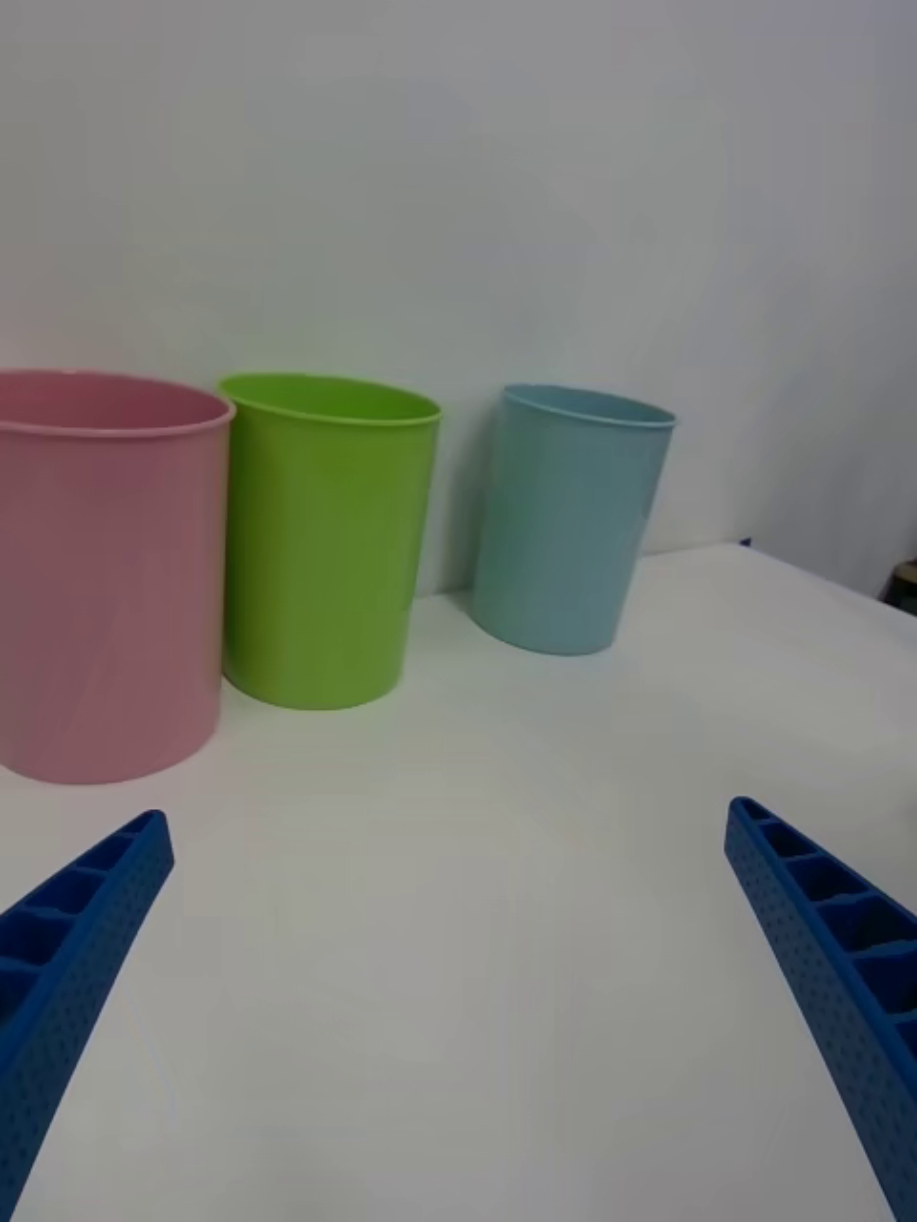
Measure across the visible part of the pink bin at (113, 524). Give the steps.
Actual span: about 25.5 cm
Edge pixels: (117, 377), (117, 779)
Apparent span = 779 - 377 = 402 px
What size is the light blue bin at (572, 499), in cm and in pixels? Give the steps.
Actual span: about 25.5 cm
Edge pixels: (529, 649), (594, 391)
Apparent span = sqrt((594 - 529)^2 + (649 - 391)^2) = 266 px
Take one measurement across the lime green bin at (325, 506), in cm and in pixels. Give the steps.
Actual span: about 25.0 cm
Edge pixels: (330, 379), (330, 707)
Apparent span = 707 - 379 = 328 px
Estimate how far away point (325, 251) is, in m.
0.545
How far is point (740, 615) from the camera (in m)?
0.815
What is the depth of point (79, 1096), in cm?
28.6
